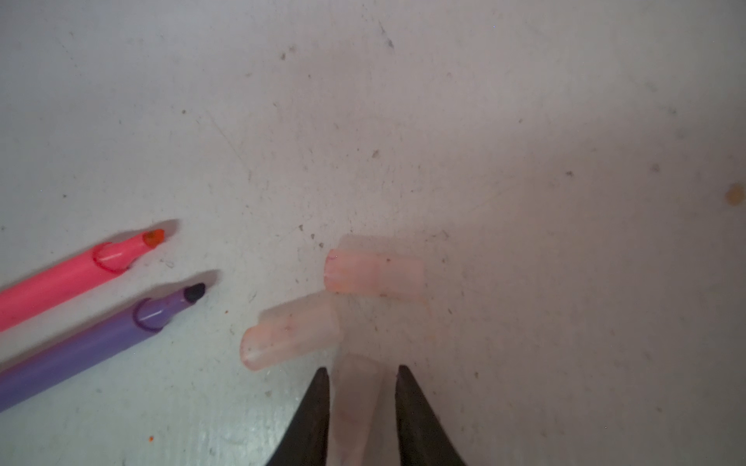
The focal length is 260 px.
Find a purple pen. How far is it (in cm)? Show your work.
Pixel: (141, 321)
Edges: (91, 326), (107, 358)
Size in pixels = sqrt((107 - 91)**2 + (358 - 326)**2) = 36 px
Physical size ~ 1.4 cm
Distance = focal length * physical size / size in pixels = 260 * 1.4 / 36 = 10.1 cm
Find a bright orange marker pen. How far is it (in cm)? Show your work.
Pixel: (86, 270)
Edges: (71, 258), (86, 290)
Size in pixels = sqrt((86 - 71)**2 + (290 - 258)**2) = 35 px
Physical size ~ 1.5 cm
Distance = focal length * physical size / size in pixels = 260 * 1.5 / 35 = 11.1 cm
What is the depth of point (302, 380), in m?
0.105
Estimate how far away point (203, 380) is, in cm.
10.9
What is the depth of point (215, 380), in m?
0.108
